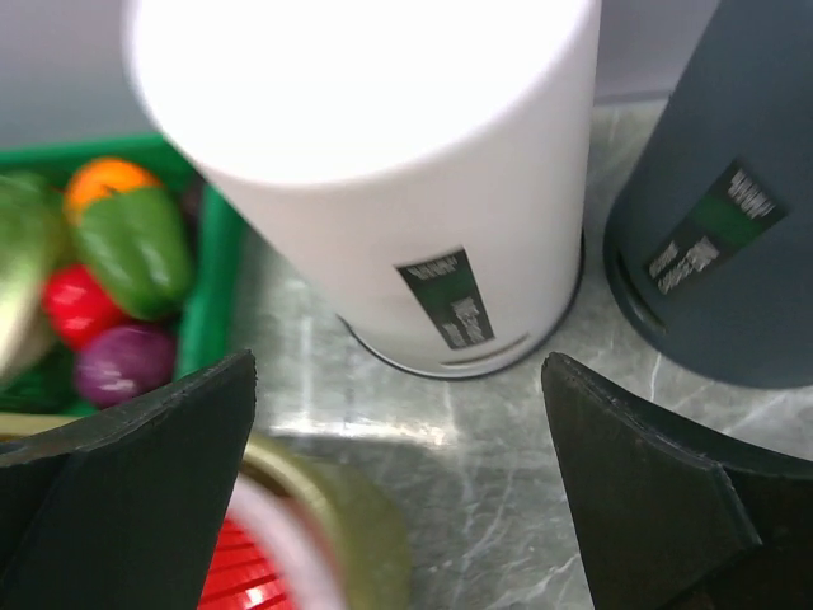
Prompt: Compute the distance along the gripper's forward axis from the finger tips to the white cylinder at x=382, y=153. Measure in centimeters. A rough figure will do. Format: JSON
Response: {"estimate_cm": 4}

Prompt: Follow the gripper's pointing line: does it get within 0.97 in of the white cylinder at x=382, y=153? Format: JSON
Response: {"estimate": false}

